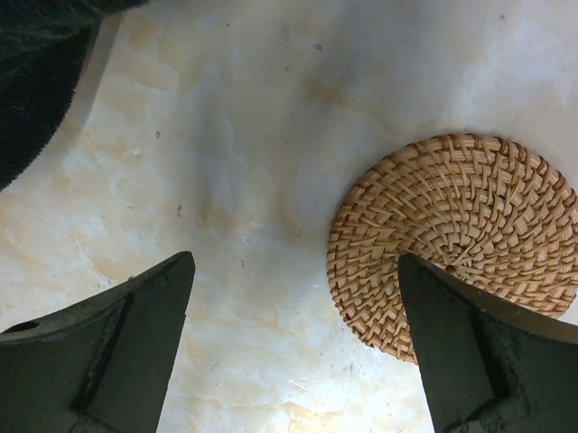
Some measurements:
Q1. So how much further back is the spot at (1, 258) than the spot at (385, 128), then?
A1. around 1.5 inches

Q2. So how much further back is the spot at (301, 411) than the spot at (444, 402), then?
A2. around 3.3 inches

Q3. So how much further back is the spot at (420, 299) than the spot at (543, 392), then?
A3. around 2.3 inches

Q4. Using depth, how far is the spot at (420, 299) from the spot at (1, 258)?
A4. around 8.0 inches

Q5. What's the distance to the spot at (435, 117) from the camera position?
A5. around 5.5 inches

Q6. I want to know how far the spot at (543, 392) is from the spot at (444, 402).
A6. around 1.8 inches

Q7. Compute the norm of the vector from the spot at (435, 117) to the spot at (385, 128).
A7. around 0.8 inches

